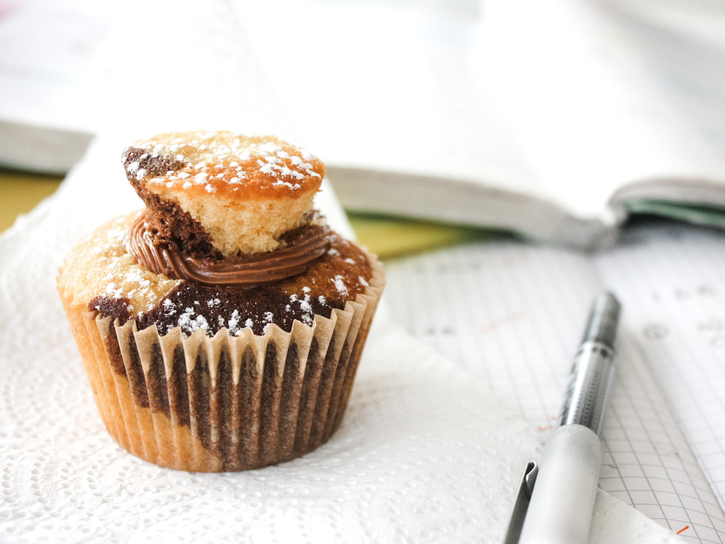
12 centimetres wide hole, the cupcake at pixel (220, 306) pass or not
Answer yes or no.
yes
Camera distance of the chocolate frosting swirl at pixel (230, 264) (cm)?
19.0 centimetres
real length of the chocolate frosting swirl at pixel (230, 264) (cm)?
4.2 centimetres
